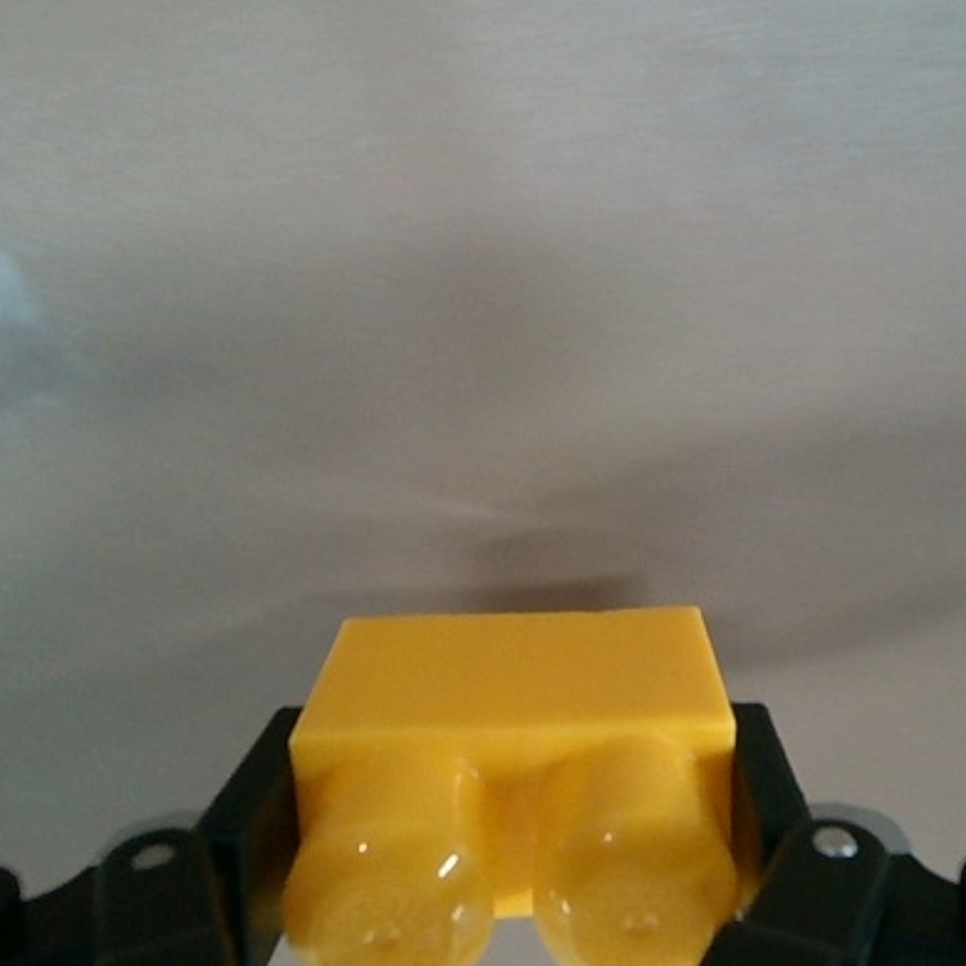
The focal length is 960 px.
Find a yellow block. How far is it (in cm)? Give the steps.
Location: (496, 766)
Opposite edges: (298, 786), (729, 786)
Size in pixels = 729 − 298 = 431 px
Physical size ≈ 6.1 cm
Depth = focal length × physical size / size in pixels = 960 × 6.1 / 431 = 13.6 cm
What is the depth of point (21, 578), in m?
0.190
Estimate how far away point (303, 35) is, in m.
0.173
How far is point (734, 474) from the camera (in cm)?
19.7
